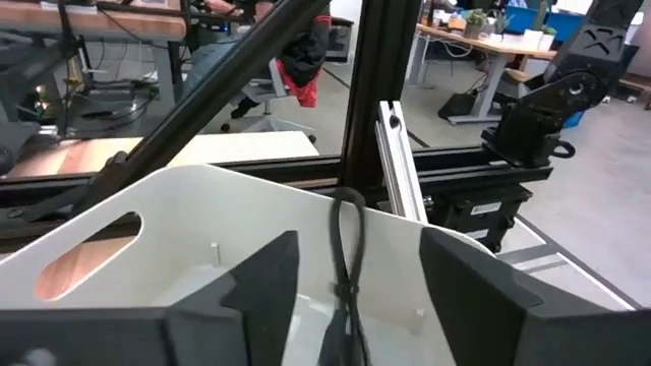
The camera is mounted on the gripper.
the point at (334, 282) z-depth = 0.205m
closer to camera (the white plastic bin seen at (153, 253) vs the point at (569, 212)) = The white plastic bin seen at (153, 253)
the point at (583, 179) depth (from camera) = 2.435m
the point at (488, 106) depth (from camera) = 3.110m
estimated depth of the point at (421, 342) = 0.202m
camera-to-point at (265, 32) distance = 0.221m
